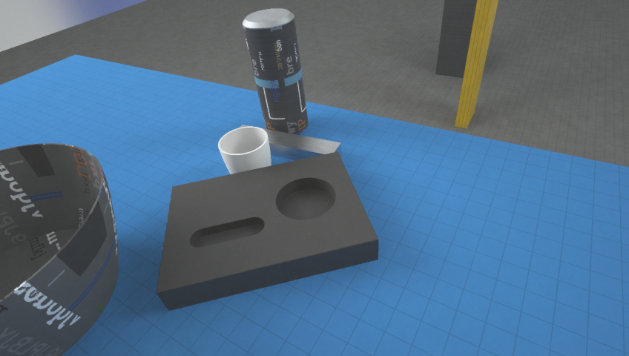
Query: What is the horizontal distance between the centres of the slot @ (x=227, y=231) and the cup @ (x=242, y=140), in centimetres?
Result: Roughly 10.4 centimetres.
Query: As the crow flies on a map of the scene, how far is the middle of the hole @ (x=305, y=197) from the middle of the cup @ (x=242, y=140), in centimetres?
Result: Roughly 9.4 centimetres.
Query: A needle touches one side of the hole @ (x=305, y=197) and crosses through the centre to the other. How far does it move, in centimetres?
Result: Roughly 5.3 centimetres.
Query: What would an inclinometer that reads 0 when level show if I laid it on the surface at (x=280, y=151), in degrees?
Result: Roughly 90 deg.
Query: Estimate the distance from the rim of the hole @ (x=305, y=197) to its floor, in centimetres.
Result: Roughly 1.4 centimetres.
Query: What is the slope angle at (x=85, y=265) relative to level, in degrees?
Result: Roughly 74 deg.
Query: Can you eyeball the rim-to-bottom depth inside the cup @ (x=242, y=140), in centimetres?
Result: Roughly 4.1 centimetres.
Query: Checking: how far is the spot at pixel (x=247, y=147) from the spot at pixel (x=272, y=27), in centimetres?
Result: Roughly 12.4 centimetres.
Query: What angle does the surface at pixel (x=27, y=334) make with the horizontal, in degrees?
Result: Roughly 73 deg.
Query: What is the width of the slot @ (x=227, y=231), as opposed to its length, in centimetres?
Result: Roughly 2.0 centimetres.
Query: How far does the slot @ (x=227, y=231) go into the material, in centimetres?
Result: Roughly 0.9 centimetres.
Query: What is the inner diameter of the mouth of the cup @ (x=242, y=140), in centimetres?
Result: Roughly 4.6 centimetres.
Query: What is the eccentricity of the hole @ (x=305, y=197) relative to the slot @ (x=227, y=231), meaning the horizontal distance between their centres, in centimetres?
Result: Roughly 7.1 centimetres.
